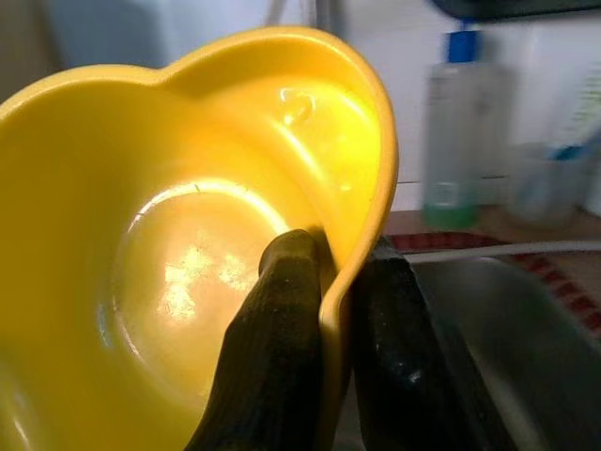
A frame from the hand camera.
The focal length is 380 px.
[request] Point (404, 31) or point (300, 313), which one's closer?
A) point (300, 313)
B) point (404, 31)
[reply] A
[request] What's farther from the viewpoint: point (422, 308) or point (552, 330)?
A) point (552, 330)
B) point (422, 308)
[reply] A
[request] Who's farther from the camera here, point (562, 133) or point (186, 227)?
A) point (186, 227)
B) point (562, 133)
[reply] B
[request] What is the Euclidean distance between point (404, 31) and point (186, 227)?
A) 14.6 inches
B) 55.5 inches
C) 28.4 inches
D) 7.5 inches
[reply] A
